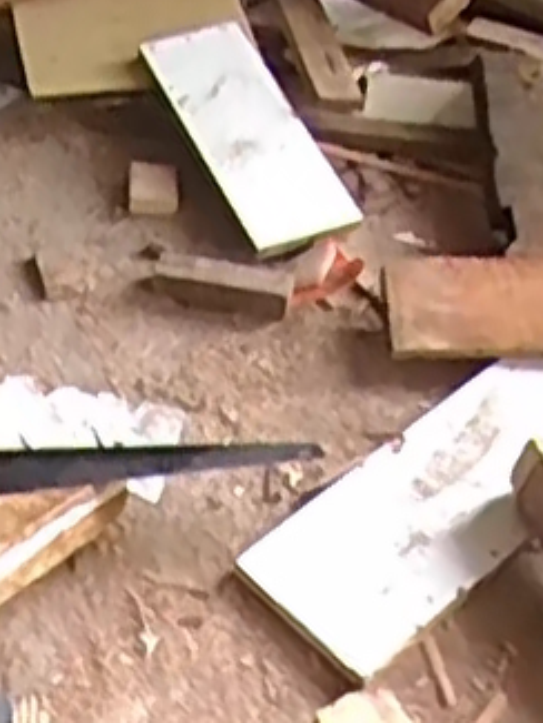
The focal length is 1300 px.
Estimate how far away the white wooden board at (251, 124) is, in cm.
117.9
